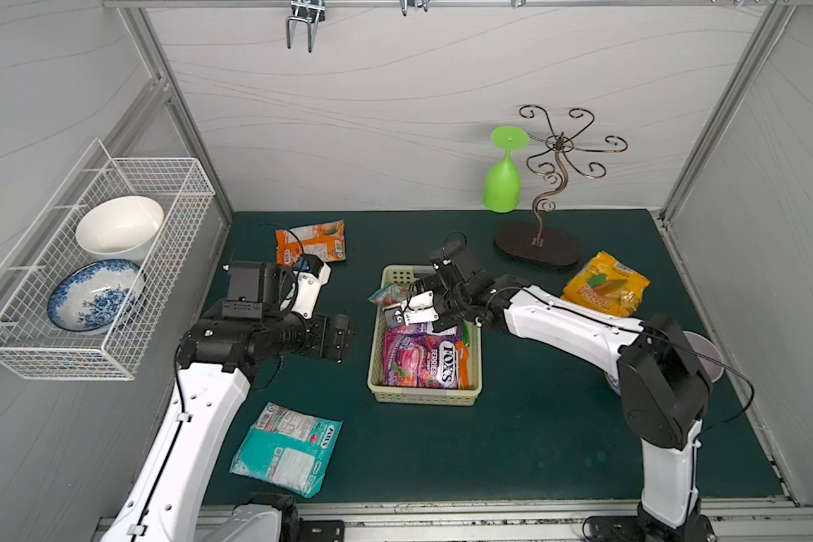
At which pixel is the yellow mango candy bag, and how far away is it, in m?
(605, 283), 1.049 m
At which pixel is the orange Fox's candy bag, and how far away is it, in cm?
(325, 240), 116.3 cm
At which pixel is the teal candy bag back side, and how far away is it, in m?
(290, 448), 0.830 m
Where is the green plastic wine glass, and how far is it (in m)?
(501, 190), 0.979 m
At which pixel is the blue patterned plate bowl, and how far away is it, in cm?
(102, 290), 66.8 cm
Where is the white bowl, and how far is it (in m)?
(122, 227), 0.730 m
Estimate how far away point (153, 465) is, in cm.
42.4
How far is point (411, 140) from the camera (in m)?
1.115
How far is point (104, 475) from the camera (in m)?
0.784
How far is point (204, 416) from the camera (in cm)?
45.5
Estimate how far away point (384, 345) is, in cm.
94.6
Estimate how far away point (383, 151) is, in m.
1.120
